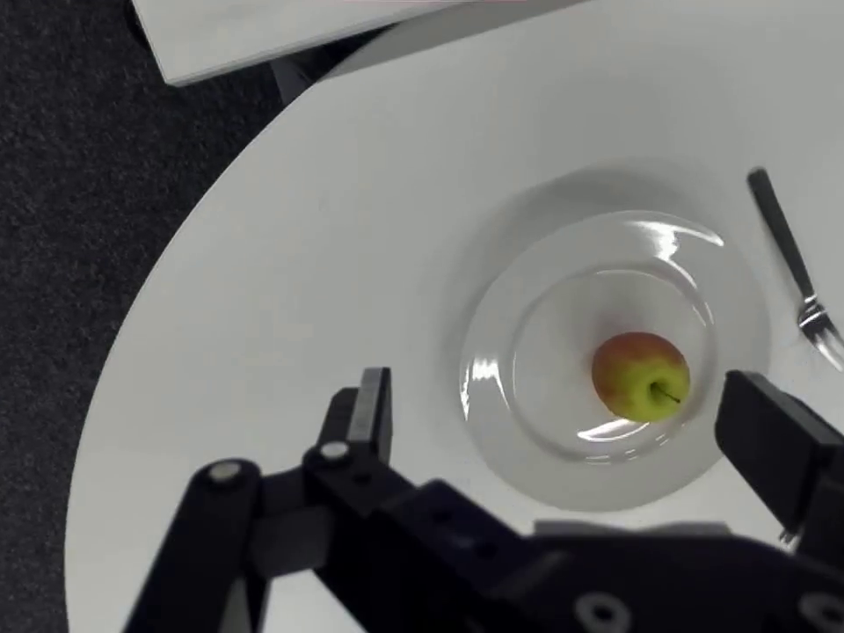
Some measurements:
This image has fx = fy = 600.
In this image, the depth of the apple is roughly 42.2 cm.
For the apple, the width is 6.7 cm.
